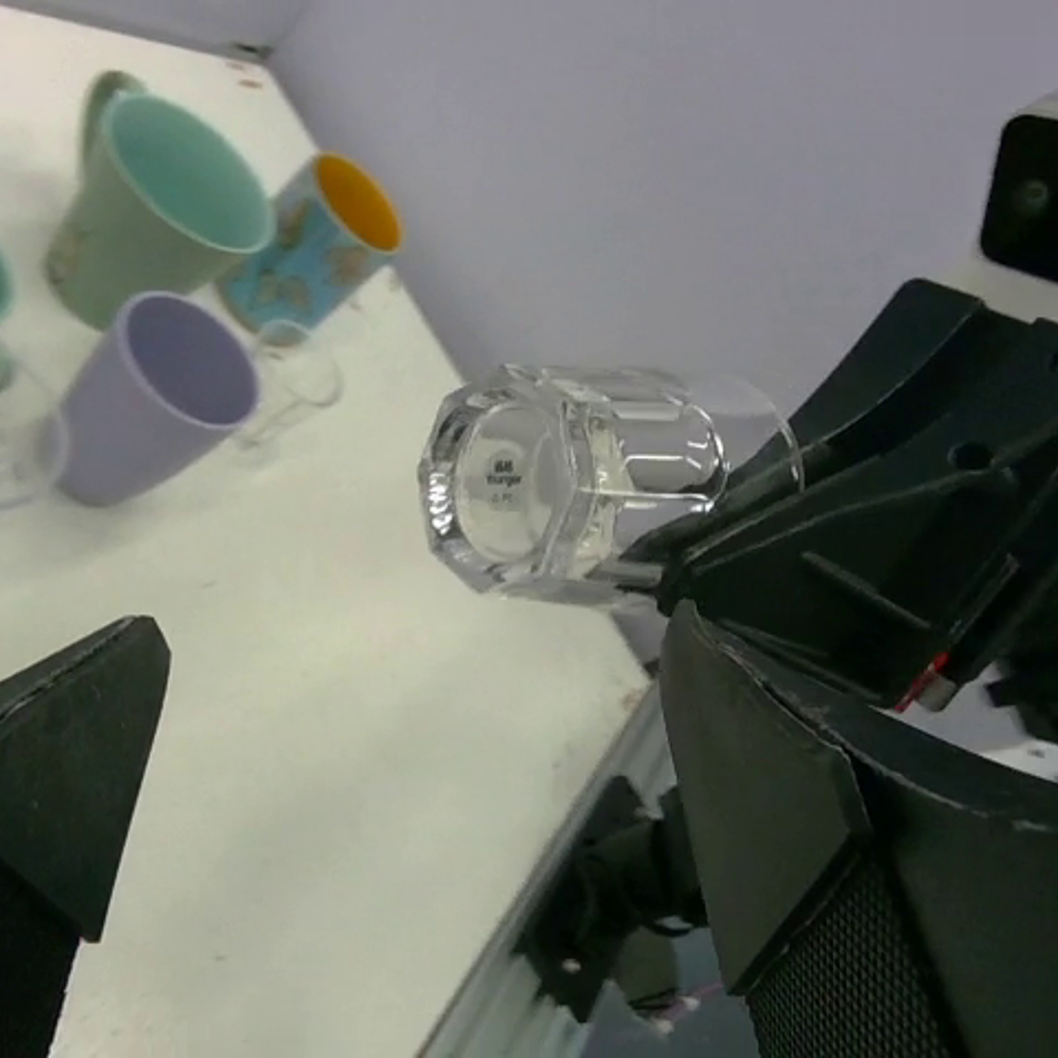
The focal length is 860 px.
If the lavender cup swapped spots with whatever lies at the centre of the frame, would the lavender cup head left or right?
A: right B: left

A

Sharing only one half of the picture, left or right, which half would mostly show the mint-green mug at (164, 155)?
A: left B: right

A

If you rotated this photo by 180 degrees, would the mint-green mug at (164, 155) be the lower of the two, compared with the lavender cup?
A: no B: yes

B

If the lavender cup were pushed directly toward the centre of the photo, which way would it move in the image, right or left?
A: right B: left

A

